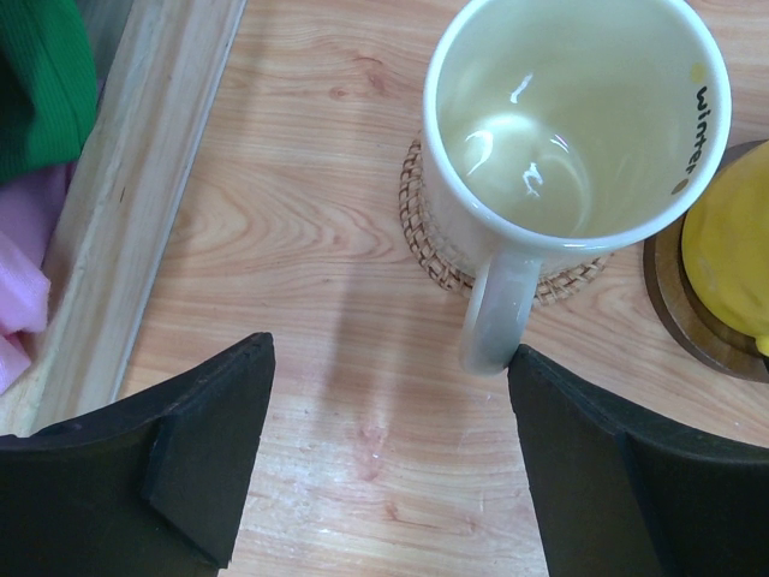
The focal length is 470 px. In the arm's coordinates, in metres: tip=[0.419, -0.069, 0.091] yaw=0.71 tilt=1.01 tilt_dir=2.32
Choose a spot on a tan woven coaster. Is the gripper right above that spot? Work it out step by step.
Tan woven coaster: pixel (415, 228)
Spot straight below the gripper: (399, 353)
Error right in the picture ≈ 0.006 m
Error up in the picture ≈ 0.058 m
Picture right, in the arm's axes = (cos(yaw), sin(yaw)) = (cos(0.71), sin(0.71)) = (0.758, 0.652)
Picture up, in the arm's axes = (-sin(yaw), cos(yaw)) = (-0.652, 0.758)
Move = error right × picture right + error up × picture up = 0.006 × (0.758, 0.652) + 0.058 × (-0.652, 0.758) = (-0.033, 0.048) m
Goal = tip + move = (0.419, -0.069) + (-0.033, 0.048) = (0.386, -0.021) m
Distance to move = √((-0.033)² + 0.048²) = 0.058 m
Lined up (within 0.02 m)? 0.058 ≥ 0.02, so no
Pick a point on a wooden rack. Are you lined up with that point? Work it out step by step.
Wooden rack: pixel (133, 204)
Spot straight below the gripper: (399, 353)
Error right in the picture ≈ -0.114 m
Error up in the picture ≈ 0.059 m
Picture right, in the arm's axes = (cos(yaw), sin(yaw)) = (cos(0.71), sin(0.71)) = (0.758, 0.652)
Picture up, in the arm's axes = (-sin(yaw), cos(yaw)) = (-0.652, 0.758)
Move = error right × picture right + error up × picture up = -0.114 × (0.758, 0.652) + 0.059 × (-0.652, 0.758) = (-0.125, -0.030) m
Goal = tip + move = (0.419, -0.069) + (-0.125, -0.030) = (0.294, -0.099) m
Distance to move = √((-0.125)² + (-0.030)²) = 0.129 m
Lined up (within 0.02 m)? 0.129 ≥ 0.02, so no
